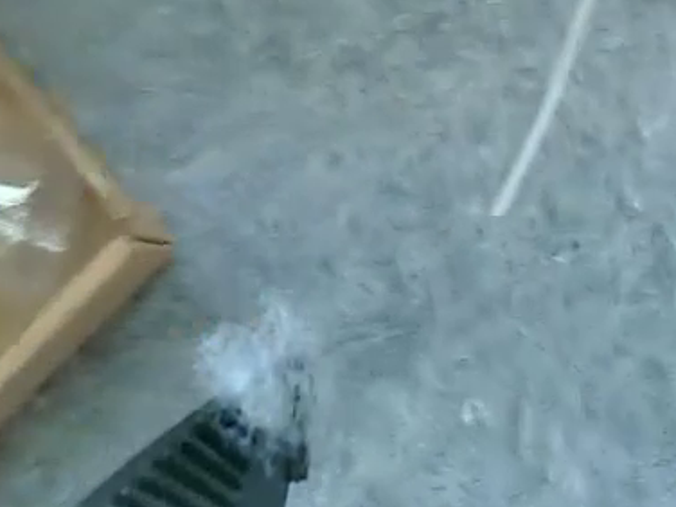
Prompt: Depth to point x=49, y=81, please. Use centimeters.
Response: Its depth is about 24.0 centimeters.

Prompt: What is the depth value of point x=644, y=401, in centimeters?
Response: It's 22.2 centimeters away.

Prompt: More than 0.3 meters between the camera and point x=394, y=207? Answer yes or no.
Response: No

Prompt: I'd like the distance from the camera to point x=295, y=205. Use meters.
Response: Maybe 0.232 meters.

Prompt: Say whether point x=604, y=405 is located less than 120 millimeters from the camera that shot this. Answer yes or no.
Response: No

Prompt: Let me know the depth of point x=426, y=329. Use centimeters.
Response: I'd estimate 22.8 centimeters.

